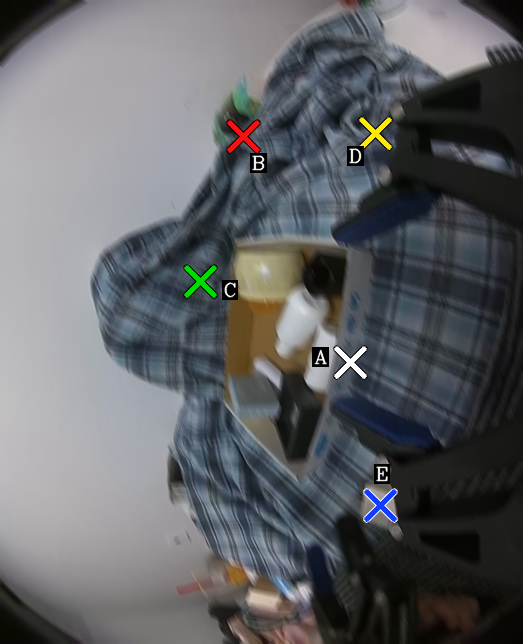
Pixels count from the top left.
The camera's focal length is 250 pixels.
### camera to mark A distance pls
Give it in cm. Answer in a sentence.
Mark A has a depth from the camera of 20.9 centimeters.

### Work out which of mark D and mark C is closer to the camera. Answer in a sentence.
Checking mark D against mark C, the one with less depth is mark D.

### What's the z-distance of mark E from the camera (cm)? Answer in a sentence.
Seen from the camera, mark E lies at a depth of 16.3 centimeters.

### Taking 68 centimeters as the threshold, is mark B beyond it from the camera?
No

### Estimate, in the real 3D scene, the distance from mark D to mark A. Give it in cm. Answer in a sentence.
Taking depth into account, mark D and mark A are 21.2 centimeters apart.

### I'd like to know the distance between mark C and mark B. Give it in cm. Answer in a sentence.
The distance from mark C to mark B is 23.1 centimeters.

